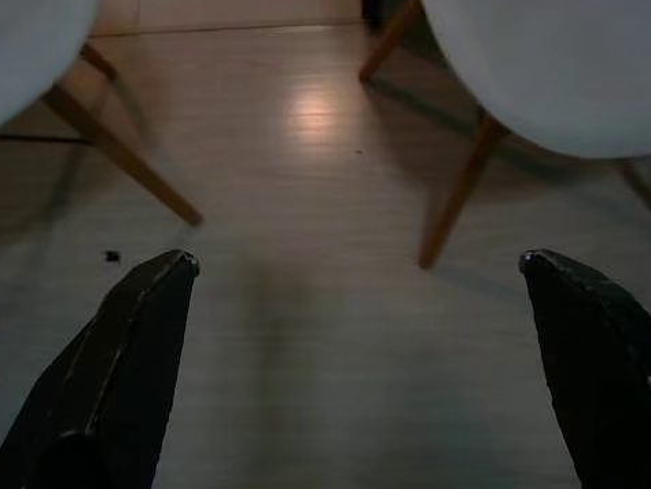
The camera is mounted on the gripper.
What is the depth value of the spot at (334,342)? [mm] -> 815 mm
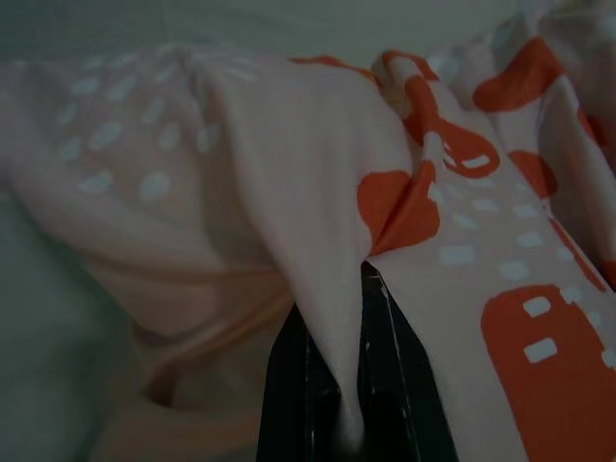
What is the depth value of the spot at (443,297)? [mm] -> 104 mm
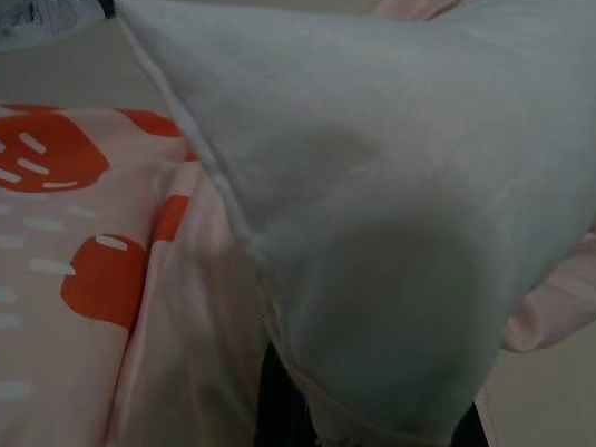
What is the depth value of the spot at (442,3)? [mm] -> 126 mm
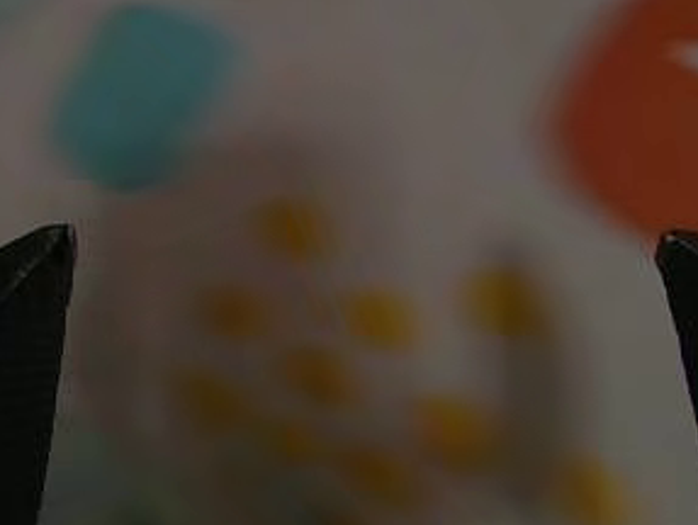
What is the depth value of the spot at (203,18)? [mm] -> 196 mm
